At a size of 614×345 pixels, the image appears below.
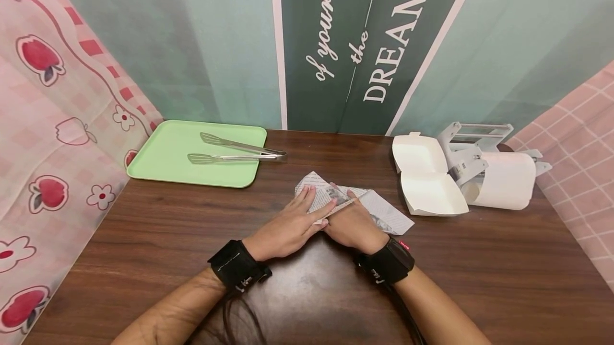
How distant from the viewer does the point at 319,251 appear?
17.31 inches

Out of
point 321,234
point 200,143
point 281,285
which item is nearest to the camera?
point 281,285

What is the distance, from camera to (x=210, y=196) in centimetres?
50.1

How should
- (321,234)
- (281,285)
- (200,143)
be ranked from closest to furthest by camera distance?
1. (281,285)
2. (321,234)
3. (200,143)

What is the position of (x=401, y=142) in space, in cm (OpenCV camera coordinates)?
(25.6, -8.6, 57.1)

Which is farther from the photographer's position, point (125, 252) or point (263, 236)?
point (125, 252)

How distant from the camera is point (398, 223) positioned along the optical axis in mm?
466

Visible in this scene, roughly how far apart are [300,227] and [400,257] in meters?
0.161

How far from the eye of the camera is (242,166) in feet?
1.762

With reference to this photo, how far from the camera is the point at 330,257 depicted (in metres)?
0.430

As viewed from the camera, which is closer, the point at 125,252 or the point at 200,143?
the point at 125,252

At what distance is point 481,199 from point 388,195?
18.2 centimetres

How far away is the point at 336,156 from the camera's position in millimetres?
593

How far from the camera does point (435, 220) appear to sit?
484mm

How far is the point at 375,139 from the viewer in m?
0.635

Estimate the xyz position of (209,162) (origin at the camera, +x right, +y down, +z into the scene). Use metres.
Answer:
(-0.227, -0.029, 0.539)

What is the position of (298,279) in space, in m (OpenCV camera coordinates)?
(-0.006, 0.219, 0.410)

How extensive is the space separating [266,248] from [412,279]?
8.69 inches

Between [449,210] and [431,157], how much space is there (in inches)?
6.41

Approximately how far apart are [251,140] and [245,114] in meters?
0.088

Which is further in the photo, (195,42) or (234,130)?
(234,130)

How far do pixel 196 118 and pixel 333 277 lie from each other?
0.571 m

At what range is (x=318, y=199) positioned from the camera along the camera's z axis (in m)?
0.450
